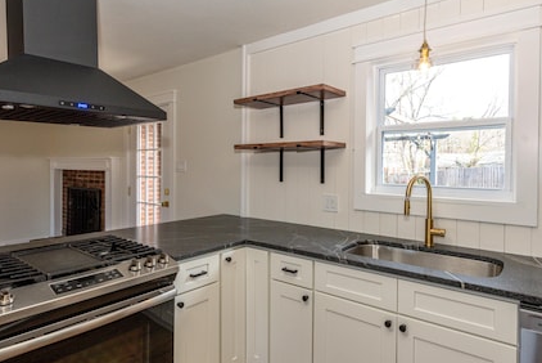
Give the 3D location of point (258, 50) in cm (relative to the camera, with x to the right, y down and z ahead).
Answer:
(-9, -107, 282)

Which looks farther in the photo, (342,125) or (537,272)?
(342,125)

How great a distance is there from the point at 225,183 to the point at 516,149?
7.32ft

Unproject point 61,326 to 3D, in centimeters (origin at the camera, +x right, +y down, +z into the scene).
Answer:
(-73, 51, 129)

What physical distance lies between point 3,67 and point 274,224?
70.0 inches

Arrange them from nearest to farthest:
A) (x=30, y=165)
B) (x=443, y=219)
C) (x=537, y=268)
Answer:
(x=537, y=268), (x=443, y=219), (x=30, y=165)

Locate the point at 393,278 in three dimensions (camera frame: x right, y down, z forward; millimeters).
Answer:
(559, 437, 1531)

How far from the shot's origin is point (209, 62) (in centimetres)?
328

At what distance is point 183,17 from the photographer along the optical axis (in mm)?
2457

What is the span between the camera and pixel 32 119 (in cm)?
181

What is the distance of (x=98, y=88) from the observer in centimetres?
157

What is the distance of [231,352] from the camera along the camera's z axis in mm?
2094

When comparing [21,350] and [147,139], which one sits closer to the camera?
[21,350]

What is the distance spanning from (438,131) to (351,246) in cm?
86

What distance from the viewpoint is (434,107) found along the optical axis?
6.64ft

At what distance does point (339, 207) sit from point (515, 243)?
1032mm

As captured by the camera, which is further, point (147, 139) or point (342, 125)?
point (147, 139)

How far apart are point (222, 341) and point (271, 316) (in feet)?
1.03

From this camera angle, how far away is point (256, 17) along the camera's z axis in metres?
2.40

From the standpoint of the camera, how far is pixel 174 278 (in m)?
1.68

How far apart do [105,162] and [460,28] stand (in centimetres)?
437

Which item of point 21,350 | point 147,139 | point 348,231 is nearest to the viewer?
point 21,350

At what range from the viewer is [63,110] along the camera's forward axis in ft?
4.80
